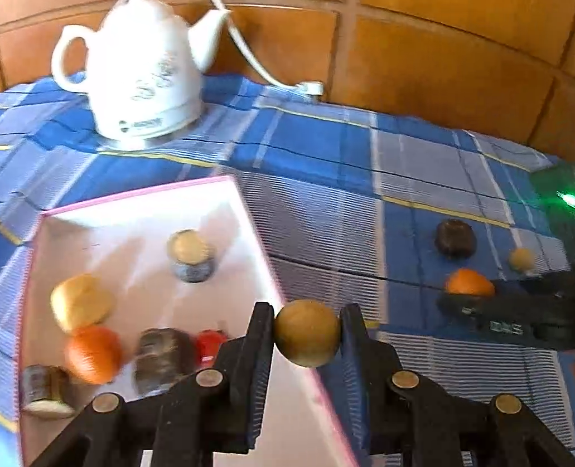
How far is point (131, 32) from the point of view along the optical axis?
30.3 cm

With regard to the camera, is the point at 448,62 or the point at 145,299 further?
the point at 448,62

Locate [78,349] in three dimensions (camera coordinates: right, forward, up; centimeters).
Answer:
(-12.6, 17.0, -7.0)

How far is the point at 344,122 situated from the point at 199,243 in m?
0.303

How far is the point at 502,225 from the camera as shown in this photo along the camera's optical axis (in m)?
0.342

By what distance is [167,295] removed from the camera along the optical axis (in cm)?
24.4

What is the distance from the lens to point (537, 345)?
14.2 cm

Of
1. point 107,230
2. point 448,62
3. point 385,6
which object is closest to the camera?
point 107,230

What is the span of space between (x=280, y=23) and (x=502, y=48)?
35.4cm

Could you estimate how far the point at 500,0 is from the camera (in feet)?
1.142

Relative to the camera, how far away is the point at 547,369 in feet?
0.702

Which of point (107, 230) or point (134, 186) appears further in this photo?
point (134, 186)

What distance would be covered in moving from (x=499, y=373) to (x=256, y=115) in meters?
0.418

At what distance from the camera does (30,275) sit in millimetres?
212

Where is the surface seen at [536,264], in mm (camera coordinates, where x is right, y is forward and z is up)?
(271, 302, -37)

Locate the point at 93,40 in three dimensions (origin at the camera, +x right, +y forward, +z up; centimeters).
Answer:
(-23.5, 31.4, 22.7)

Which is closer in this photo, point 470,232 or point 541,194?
point 541,194

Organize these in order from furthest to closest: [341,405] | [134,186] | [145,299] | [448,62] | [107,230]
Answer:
[448,62]
[134,186]
[107,230]
[145,299]
[341,405]

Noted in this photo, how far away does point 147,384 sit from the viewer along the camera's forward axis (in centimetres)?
16.8

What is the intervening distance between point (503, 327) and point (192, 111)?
0.402 meters

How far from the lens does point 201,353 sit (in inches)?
7.52

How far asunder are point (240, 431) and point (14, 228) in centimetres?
34.1

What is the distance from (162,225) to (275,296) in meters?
0.130
